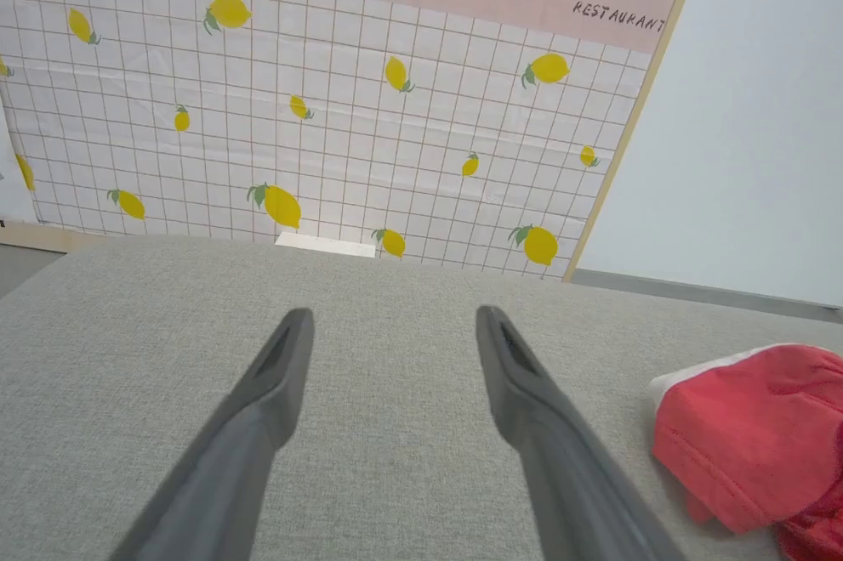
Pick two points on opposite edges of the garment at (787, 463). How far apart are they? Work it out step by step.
Real span: about 12.0 cm
Endpoints: (787, 343), (787, 558)
Span in pixels = 558 - 343 = 215 px
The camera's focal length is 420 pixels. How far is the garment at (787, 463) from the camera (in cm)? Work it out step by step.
Distance = focal length * real span / span in pixels = 420 * 12.0 / 215 = 23.4 cm
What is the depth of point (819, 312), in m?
1.26
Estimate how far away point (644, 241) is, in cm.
115.0
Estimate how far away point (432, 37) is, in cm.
77.2
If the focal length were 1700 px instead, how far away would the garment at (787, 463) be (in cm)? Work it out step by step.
Distance = focal length * real span / span in pixels = 1700 * 12.0 / 215 = 94.9 cm
